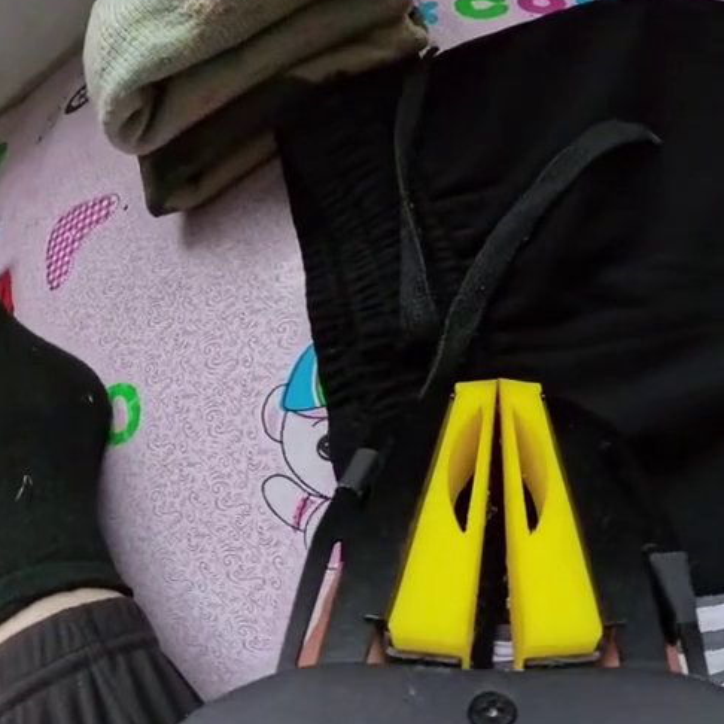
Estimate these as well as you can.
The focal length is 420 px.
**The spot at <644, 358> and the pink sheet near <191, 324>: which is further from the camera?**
the pink sheet near <191, 324>

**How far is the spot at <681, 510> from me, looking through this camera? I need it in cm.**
approximately 13.3 cm

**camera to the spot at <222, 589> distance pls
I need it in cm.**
approximately 20.4 cm

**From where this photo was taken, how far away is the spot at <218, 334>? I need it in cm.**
approximately 24.1 cm

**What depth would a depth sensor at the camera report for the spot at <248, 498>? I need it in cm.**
approximately 21.0 cm

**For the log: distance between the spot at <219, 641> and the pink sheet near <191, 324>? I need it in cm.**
approximately 18.0 cm

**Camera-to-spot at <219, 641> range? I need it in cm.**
approximately 19.8 cm

